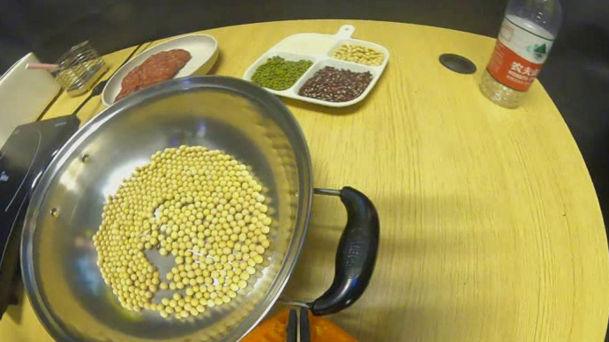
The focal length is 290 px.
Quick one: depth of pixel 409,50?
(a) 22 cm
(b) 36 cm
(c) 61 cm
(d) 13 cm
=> b
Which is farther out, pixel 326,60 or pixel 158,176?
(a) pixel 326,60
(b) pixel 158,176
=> a
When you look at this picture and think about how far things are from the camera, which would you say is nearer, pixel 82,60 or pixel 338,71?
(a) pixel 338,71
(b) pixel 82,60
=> a
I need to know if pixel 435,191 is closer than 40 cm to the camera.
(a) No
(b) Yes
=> b
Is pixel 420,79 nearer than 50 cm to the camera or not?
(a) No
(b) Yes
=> b
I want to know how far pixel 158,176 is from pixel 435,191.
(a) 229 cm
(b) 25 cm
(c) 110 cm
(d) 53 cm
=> b
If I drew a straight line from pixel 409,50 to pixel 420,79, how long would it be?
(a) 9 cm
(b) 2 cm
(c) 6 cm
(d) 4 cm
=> a
